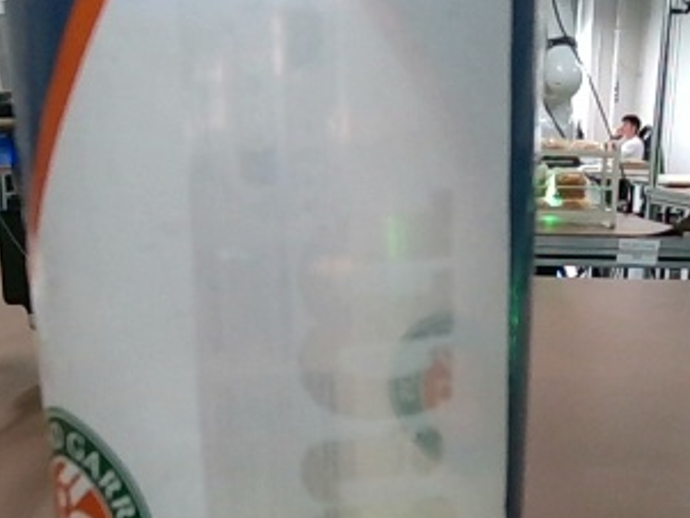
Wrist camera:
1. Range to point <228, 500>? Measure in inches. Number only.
4
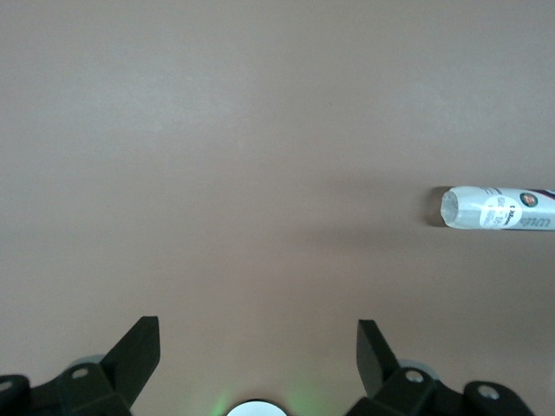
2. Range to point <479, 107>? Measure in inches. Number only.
23
